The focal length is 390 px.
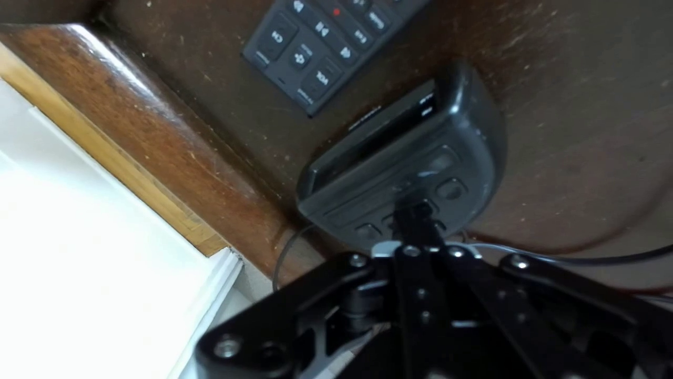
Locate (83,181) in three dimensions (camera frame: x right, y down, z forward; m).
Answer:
(-0.834, -0.032, 1.262)

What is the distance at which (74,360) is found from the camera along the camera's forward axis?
105.2 cm

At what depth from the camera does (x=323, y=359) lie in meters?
0.107

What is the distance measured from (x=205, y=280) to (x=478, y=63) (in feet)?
4.682

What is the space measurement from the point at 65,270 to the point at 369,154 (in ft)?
4.183

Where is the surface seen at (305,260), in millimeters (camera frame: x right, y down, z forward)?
(-21, 45, 247)

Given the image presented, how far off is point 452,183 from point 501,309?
0.243 ft

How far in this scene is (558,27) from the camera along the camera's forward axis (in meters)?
0.151

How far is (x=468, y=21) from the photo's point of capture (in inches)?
6.18

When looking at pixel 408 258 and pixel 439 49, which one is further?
pixel 439 49

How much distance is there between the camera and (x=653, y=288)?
0.215 metres

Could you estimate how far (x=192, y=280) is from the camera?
4.601 feet

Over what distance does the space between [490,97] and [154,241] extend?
4.628 ft

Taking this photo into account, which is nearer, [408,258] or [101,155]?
[408,258]

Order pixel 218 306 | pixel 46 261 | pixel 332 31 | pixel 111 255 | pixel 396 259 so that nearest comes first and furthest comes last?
pixel 396 259
pixel 332 31
pixel 46 261
pixel 111 255
pixel 218 306

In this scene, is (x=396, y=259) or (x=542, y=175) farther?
(x=542, y=175)

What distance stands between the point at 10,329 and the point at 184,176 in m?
1.128

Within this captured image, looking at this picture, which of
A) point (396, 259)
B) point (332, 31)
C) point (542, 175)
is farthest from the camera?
point (542, 175)

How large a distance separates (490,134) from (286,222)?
0.444 feet

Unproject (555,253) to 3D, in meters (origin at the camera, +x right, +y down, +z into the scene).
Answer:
(0.122, 0.035, 0.216)

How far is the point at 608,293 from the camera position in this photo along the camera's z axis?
0.104 meters

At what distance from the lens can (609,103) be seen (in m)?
0.163

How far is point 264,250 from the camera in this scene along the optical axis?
236 mm
